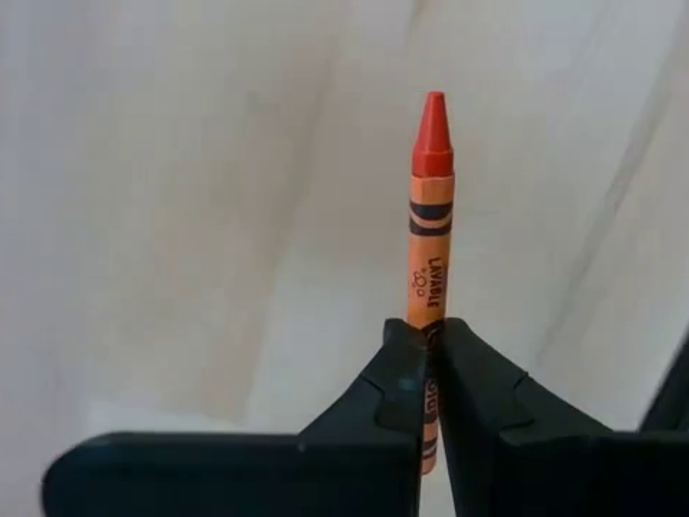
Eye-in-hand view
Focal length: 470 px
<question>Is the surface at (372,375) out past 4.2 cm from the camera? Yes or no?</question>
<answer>yes</answer>
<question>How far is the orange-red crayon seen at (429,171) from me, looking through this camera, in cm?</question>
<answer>About 8.9 cm.</answer>
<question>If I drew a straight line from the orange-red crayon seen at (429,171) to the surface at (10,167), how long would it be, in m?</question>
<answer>They're about 0.106 m apart.</answer>
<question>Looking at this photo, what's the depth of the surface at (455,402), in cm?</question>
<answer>Depth: 7.5 cm.</answer>
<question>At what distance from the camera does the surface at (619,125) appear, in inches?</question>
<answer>The surface at (619,125) sits about 5.0 in away.</answer>
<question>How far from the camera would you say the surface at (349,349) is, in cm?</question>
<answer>Roughly 14.6 cm.</answer>
